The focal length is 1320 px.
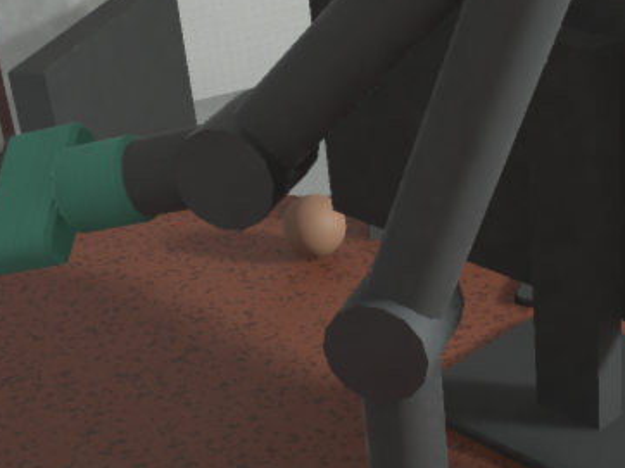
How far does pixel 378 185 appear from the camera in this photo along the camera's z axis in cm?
101.7

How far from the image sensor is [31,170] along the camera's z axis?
812mm

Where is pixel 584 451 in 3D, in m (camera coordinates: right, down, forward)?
(0.181, 0.144, 0.870)

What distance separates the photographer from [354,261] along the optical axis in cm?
117.4

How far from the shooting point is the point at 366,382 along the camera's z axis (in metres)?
0.725

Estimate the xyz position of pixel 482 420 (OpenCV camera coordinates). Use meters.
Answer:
(0.118, 0.130, 0.915)

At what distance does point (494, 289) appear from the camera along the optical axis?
1101mm

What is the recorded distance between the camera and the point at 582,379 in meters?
0.882

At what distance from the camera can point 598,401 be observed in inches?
34.58

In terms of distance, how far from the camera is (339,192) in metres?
1.059

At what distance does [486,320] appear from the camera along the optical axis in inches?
41.61
